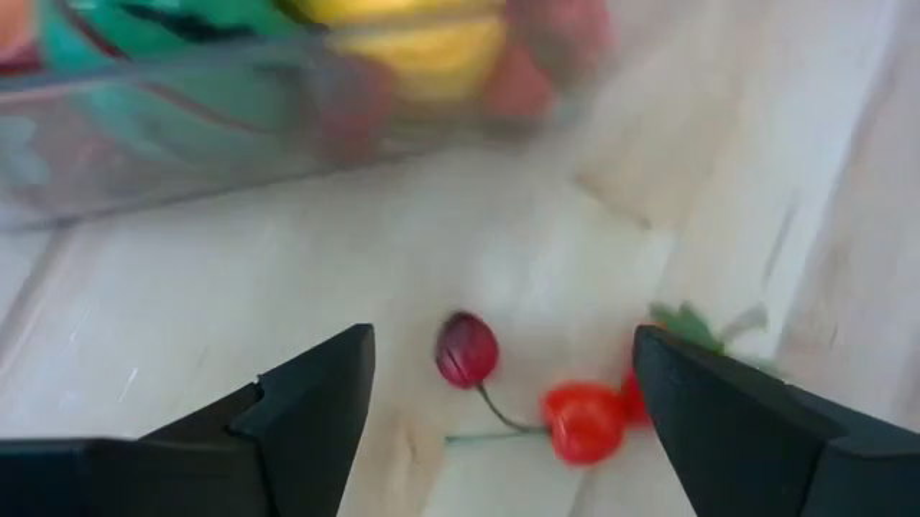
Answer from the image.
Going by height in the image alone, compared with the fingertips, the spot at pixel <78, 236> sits higher.
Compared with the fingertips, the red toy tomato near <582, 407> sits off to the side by 25 mm to the right.
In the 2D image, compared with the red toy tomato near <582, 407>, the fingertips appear higher.
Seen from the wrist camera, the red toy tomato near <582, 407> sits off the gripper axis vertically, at 33 mm down.
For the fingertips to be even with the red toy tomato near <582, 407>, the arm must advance 20 mm.
